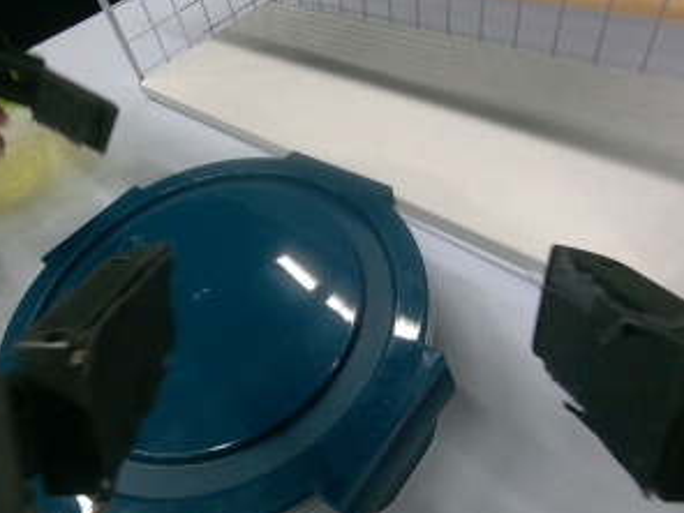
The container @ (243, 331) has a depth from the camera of sixteen centimetres.
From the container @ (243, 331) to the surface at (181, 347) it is two centimetres.
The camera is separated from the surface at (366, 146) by twenty-nine centimetres.
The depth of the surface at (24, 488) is five centimetres.
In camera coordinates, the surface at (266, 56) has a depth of thirty-nine centimetres.
